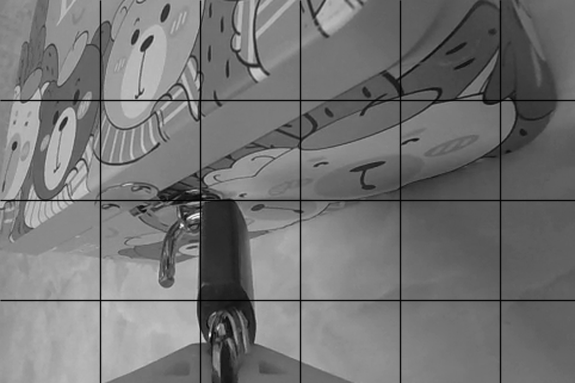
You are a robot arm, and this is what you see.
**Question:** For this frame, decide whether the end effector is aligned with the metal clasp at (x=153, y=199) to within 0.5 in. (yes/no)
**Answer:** no

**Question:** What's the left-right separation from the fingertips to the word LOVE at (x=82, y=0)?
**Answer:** 1.9 in to the left

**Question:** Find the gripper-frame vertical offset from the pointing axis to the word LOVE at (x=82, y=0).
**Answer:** 2.4 in up

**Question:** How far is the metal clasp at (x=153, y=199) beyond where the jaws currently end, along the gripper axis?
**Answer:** 1.7 in

